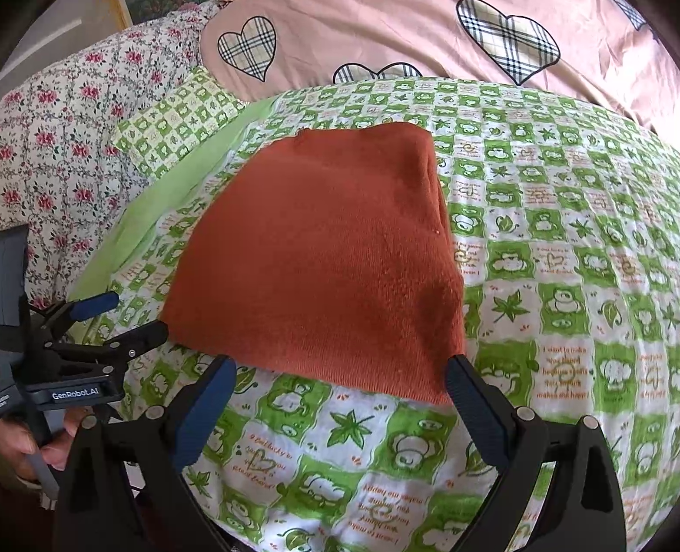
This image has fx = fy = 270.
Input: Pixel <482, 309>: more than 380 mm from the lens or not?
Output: Nope.
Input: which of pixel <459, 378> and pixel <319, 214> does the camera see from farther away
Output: Pixel <319, 214>.
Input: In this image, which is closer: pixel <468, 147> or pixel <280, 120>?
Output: Pixel <468, 147>.
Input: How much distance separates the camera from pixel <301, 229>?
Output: 193 mm.
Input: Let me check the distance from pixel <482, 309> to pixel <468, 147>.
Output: 239 mm.
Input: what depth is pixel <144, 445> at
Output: 47 mm.
